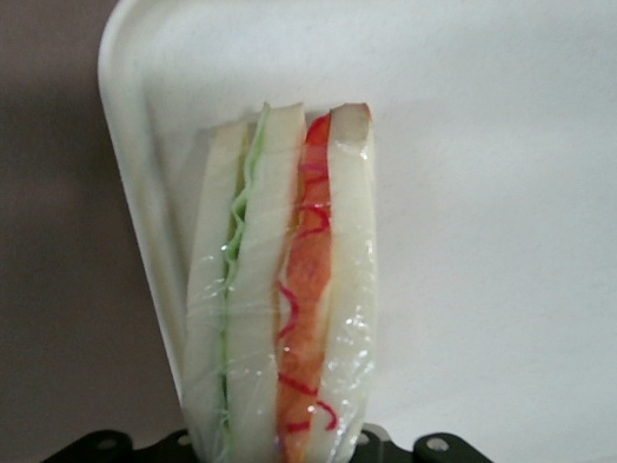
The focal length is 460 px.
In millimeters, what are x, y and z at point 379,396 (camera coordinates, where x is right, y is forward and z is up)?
(33, 205, -76)

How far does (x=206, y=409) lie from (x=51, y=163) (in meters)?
0.103

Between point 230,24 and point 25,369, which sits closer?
point 230,24

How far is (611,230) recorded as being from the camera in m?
0.194

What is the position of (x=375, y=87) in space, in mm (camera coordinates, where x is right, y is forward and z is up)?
(23, 159, 49)

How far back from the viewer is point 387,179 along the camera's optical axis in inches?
6.73

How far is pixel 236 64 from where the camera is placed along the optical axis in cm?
15.0

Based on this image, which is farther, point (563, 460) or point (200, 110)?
point (563, 460)

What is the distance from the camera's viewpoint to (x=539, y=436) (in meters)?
0.230

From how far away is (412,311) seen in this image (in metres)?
0.193

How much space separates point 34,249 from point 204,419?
0.338 ft

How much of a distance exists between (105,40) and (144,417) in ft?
0.477

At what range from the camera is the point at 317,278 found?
106mm

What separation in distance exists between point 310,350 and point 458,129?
11.0cm

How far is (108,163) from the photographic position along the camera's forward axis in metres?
0.156

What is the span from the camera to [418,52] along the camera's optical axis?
158 mm

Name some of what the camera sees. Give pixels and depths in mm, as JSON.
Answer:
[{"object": "sandwich", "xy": [279, 332], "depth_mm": 100}]

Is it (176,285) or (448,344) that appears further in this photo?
(448,344)
